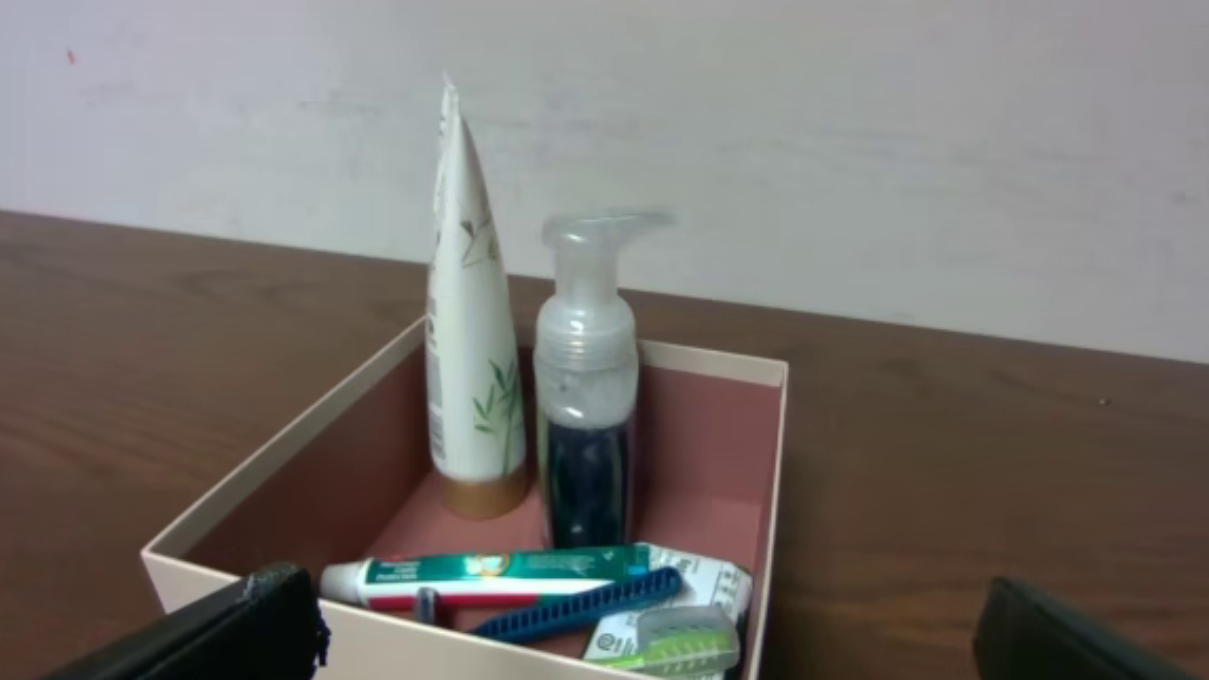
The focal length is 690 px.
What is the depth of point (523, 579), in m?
0.274
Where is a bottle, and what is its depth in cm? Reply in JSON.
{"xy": [586, 360], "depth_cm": 27.0}
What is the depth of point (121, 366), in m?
0.465
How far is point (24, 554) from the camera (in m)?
0.316
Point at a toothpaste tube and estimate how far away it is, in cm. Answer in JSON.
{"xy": [521, 577], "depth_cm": 27.5}
